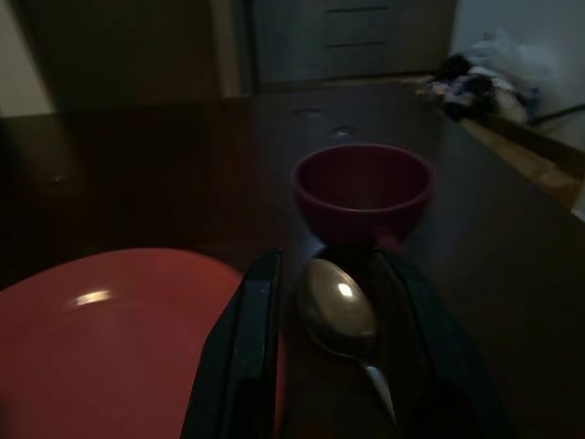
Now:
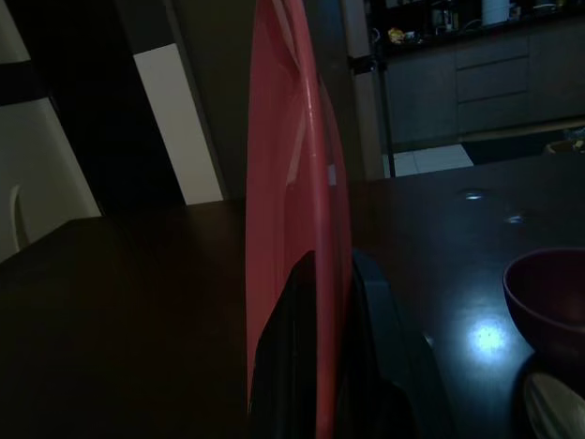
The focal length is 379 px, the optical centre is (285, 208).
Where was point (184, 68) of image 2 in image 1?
out of view
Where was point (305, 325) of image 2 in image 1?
on the gripper
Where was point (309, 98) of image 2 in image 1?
moved
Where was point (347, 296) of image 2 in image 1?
on the gripper
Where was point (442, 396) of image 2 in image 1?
on the gripper
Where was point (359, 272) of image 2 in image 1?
on the gripper
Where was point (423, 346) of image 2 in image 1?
on the gripper
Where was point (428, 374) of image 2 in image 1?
on the gripper
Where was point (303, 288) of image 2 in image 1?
on the gripper
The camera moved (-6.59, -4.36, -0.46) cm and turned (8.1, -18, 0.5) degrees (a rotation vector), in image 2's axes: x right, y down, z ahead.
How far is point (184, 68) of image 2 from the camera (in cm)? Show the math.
In image 1: out of view, so can't triangulate
Depth by eye ~ 102.4 cm
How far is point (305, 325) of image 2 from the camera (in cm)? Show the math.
In image 1: it moves with the camera, so can't triangulate
Depth by eye ~ 7.2 cm
